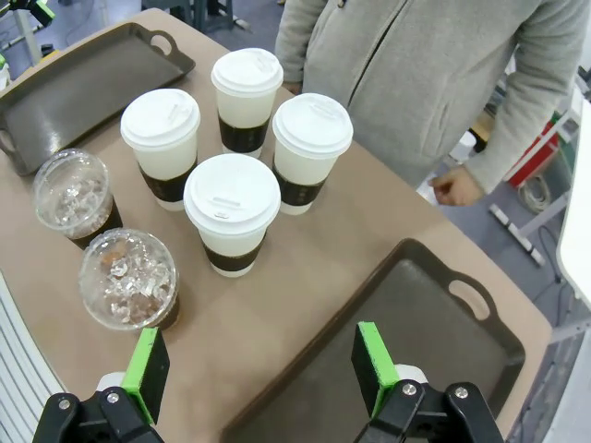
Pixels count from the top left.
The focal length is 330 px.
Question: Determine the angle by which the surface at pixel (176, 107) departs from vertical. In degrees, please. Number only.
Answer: 87

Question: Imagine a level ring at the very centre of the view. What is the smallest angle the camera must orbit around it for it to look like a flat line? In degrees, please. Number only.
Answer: 61

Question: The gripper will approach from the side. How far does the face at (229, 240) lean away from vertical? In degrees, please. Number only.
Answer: 7

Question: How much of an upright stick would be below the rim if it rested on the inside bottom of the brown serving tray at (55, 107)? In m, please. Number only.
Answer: 0.022

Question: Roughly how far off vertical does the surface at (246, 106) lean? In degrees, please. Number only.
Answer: 6

